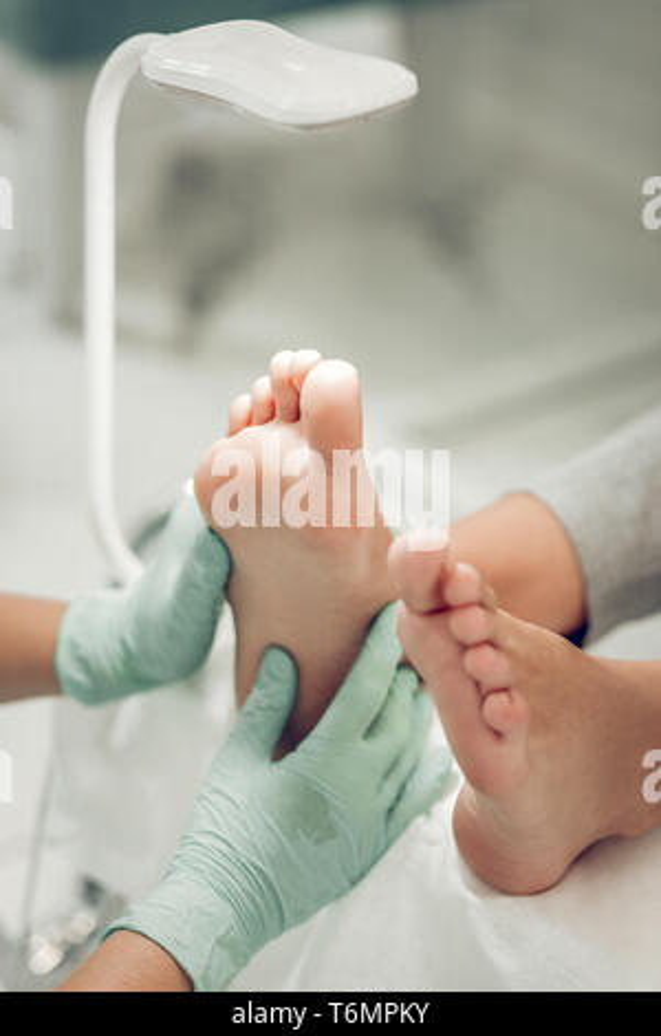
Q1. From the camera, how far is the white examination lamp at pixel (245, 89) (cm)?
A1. About 144.8 cm from the camera.

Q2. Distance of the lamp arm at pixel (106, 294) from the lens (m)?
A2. I'd say 1.765 m.

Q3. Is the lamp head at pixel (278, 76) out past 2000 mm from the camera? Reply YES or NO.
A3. NO.

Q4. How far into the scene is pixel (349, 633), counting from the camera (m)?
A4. Close to 1.616 m.

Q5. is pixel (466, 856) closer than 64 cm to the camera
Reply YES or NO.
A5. NO.

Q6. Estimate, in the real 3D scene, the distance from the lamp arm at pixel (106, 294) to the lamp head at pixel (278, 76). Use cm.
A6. Looks like 37.8 cm.

